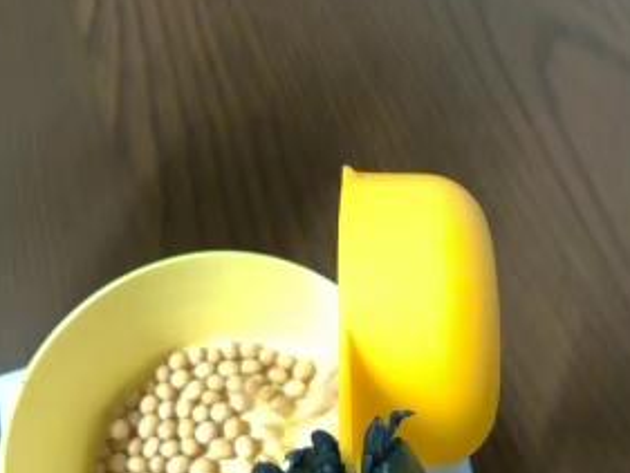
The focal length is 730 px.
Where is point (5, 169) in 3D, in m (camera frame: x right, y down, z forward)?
(-0.155, -0.034, 0.367)

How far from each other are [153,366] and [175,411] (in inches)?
0.79

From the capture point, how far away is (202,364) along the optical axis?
25.7 centimetres

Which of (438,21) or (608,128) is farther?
(438,21)

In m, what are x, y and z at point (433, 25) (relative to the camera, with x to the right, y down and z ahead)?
(0.069, -0.121, 0.418)

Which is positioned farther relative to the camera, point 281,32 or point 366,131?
point 281,32

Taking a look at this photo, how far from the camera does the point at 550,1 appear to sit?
42.7cm

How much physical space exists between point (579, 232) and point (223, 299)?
0.591 feet

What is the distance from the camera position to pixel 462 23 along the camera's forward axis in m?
0.42

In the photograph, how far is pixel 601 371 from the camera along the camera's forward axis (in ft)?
0.99

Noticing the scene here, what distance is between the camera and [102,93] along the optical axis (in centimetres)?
39.4

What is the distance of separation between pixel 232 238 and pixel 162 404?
4.36 inches

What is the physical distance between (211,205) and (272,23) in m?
0.13

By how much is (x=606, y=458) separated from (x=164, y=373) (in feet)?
0.57

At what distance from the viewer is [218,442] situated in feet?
0.79

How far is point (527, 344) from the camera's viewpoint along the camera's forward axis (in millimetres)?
310

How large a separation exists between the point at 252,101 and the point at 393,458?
1.054ft

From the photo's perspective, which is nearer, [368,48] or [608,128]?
[608,128]

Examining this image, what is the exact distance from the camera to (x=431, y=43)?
1.346ft

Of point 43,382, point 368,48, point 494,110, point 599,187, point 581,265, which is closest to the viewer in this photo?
point 43,382

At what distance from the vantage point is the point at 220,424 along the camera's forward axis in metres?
0.24

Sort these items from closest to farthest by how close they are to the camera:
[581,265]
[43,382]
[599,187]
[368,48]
[43,382] < [581,265] < [599,187] < [368,48]

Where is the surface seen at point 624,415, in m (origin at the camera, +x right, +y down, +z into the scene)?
(0.126, 0.073, 0.292)
